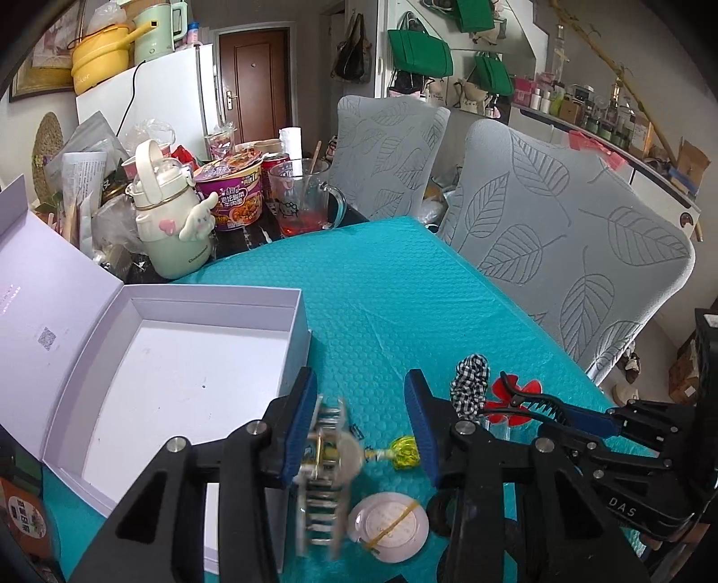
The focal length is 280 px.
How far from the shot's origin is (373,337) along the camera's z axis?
10.36 inches

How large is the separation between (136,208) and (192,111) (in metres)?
0.67

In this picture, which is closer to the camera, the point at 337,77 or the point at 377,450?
the point at 377,450

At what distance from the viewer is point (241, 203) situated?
1.309 ft

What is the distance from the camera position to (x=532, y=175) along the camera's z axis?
352 mm

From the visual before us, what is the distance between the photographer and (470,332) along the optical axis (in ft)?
0.88

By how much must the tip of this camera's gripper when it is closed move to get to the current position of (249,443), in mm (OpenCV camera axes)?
(-31, 5, -63)

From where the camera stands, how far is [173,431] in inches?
7.09

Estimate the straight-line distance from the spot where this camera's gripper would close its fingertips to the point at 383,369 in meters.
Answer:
0.11

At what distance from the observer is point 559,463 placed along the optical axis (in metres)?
0.05

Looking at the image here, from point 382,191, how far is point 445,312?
50.3 centimetres

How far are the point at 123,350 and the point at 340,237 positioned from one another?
0.31 meters

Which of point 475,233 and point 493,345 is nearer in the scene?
point 493,345

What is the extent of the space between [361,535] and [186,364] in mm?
216

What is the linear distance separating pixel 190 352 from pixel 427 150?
1.997 ft

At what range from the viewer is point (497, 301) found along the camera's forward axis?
11.49 inches

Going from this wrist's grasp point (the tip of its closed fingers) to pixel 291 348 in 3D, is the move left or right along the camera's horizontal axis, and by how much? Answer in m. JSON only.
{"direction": "left", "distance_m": 0.047}

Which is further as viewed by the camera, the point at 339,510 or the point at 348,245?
the point at 348,245

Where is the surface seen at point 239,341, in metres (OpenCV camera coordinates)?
(-0.116, 0.037, 0.251)

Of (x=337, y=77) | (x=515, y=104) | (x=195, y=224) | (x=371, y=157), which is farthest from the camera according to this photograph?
(x=337, y=77)

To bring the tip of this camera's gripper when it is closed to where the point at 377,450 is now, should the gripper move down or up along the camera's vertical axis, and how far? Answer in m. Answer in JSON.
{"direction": "down", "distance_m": 0.069}

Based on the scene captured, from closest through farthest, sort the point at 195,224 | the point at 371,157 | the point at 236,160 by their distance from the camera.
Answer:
the point at 195,224
the point at 236,160
the point at 371,157

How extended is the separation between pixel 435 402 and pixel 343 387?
0.474ft

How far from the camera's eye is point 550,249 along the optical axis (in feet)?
1.14

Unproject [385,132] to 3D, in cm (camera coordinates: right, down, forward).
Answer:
(7.8, -47.2, 65.3)

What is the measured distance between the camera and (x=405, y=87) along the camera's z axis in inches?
54.24

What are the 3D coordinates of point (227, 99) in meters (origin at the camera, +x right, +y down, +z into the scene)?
(-1.649, -2.588, 2.484)
